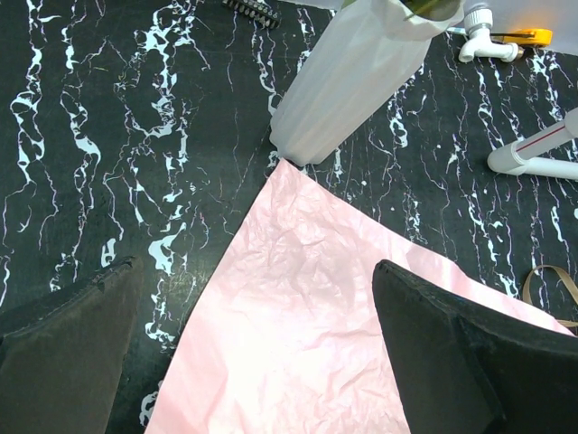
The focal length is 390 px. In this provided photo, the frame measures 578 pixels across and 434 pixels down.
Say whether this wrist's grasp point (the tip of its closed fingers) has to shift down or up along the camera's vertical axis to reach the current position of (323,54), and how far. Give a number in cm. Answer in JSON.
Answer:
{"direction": "up", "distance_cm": 15.4}

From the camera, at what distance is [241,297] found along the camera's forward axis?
1.354ft

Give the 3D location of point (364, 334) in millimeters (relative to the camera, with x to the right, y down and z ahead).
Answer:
(85, 134, 449)

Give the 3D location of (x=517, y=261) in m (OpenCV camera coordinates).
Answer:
(0.309, 0.061, 0.548)

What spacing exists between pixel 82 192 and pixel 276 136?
219 millimetres

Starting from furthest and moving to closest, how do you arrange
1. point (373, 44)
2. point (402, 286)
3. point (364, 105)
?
point (364, 105)
point (373, 44)
point (402, 286)

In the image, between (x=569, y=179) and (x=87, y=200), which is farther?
(x=569, y=179)

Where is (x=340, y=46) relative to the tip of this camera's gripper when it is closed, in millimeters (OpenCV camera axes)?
(52, -150, 156)

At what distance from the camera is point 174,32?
0.47 metres

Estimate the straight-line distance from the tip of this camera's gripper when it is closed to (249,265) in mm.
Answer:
280

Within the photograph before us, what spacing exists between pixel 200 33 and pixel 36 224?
0.968ft

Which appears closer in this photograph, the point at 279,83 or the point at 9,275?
the point at 9,275

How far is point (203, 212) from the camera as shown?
0.42 metres

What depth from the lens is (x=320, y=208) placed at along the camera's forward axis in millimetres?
467

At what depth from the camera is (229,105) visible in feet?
1.53

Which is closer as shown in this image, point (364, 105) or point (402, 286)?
point (402, 286)

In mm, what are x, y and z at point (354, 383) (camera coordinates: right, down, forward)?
(71, 183, 430)

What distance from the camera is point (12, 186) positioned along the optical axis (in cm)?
36.7

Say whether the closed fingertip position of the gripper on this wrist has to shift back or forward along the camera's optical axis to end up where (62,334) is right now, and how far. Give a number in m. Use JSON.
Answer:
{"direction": "back", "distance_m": 0.062}

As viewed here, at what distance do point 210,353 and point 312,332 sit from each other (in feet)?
0.38

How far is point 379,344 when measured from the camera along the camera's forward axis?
45.2 cm

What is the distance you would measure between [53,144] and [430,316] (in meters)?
0.41

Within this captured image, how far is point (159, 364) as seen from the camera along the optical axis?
0.37 metres

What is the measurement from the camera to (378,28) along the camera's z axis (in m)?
0.28

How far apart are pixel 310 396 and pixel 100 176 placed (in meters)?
0.32

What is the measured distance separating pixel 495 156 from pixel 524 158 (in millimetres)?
37

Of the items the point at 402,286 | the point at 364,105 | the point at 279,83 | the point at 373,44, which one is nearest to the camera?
the point at 402,286
